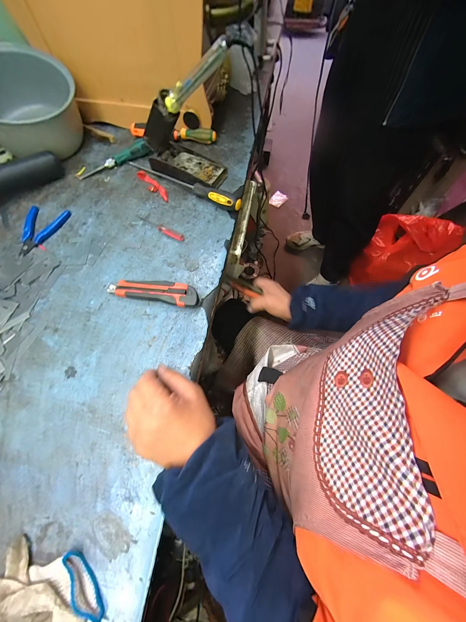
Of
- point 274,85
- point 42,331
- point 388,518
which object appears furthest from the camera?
point 274,85

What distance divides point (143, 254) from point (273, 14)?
4.273 feet

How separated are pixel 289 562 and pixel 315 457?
135mm

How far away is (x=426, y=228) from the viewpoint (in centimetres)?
103.6

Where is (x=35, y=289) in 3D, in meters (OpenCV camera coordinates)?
(-0.349, -0.037, 0.422)

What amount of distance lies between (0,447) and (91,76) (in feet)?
2.481

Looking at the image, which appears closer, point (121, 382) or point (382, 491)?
point (382, 491)

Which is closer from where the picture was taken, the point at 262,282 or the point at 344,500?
the point at 344,500

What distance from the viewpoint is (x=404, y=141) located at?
40.13 inches

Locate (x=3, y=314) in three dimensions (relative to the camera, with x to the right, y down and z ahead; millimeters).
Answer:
(-380, 6, 396)

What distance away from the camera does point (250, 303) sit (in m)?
0.572

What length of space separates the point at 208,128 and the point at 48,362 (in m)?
0.603

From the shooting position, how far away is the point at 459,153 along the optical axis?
116.7 centimetres

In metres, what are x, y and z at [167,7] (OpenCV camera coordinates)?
(-0.113, -0.521, 0.413)

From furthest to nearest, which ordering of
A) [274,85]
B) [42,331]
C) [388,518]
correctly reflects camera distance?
[274,85], [42,331], [388,518]

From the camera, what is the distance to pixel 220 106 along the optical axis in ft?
2.131

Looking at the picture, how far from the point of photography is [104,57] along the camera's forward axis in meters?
0.516

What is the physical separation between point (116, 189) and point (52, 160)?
0.136m

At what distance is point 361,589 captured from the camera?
0.151m

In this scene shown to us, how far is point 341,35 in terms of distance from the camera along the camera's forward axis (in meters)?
0.783

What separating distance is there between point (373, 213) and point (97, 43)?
1373 millimetres

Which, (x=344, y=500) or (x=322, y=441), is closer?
(x=344, y=500)

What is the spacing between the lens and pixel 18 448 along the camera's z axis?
32.5 cm
